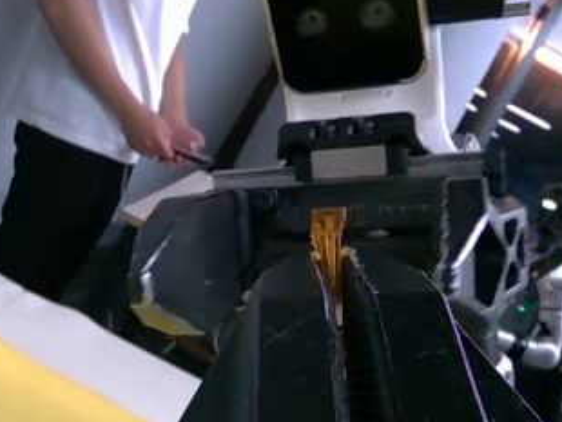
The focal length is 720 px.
### What's the depth to pixel column 523, row 413? Use a full sentence.
From the lens, pixel column 523, row 413 is about 6.7 centimeters away.

### How far does pixel column 269, row 236 sit from pixel column 523, row 413? Reply in plain English.
Straight-line distance, pixel column 523, row 413 to pixel column 269, row 236: 11.7 centimeters.

### Distance from camera to pixel column 325, row 392: does it exceed 5 centimeters?
yes

### Please tell me whether pixel column 269, row 236 or pixel column 283, row 303 is farther from the camera. Use a full sentence.
Comparing pixel column 283, row 303 and pixel column 269, row 236, the more distant object is pixel column 269, row 236.

### which is deeper pixel column 316, row 386 or pixel column 441, row 207
Use a full sentence.
Comparing how far pixel column 316, row 386 and pixel column 441, row 207 are from the camera, the farther is pixel column 441, row 207.

